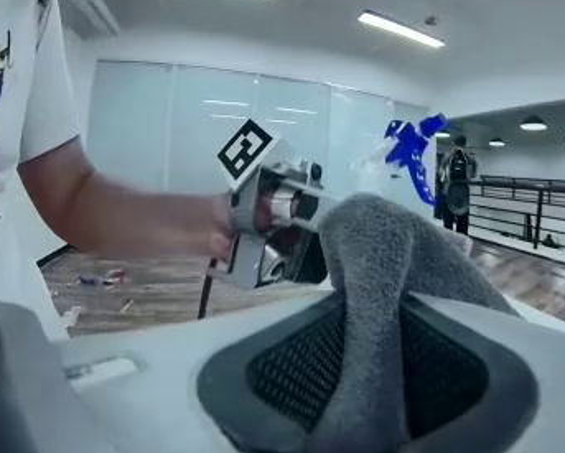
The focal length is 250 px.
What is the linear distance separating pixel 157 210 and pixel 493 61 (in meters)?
4.217

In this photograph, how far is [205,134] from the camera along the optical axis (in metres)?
3.112

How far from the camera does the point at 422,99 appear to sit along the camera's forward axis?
3444mm

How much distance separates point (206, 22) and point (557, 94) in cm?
466.2

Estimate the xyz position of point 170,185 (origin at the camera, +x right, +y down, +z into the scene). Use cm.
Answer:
(-140.7, -45.8, 319.3)

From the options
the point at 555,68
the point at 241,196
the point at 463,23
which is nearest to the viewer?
the point at 241,196

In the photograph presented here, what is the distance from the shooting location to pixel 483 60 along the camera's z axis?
2.293 meters

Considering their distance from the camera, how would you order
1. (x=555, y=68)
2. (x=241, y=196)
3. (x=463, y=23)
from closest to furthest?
(x=241, y=196) → (x=555, y=68) → (x=463, y=23)

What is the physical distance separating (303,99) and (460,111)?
8.542 feet

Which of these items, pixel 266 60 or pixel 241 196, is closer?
pixel 241 196

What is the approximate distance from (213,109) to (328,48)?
6.104 feet

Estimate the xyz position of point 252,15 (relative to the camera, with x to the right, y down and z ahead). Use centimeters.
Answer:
(-62.3, -275.6, 276.2)

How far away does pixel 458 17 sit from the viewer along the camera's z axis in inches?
82.71

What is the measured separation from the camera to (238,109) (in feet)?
10.175

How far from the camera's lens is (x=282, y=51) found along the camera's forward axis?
2.974 meters

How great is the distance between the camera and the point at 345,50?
3066 millimetres

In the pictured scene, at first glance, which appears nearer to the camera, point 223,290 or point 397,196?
point 223,290

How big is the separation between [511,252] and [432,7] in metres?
3.708

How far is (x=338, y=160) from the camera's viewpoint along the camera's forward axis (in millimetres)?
3501

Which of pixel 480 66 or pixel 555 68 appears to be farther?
pixel 480 66

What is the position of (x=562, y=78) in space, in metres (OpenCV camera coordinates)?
(3.149, -1.613, 1.314)

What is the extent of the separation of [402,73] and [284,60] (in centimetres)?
202.7

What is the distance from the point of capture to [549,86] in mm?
1516
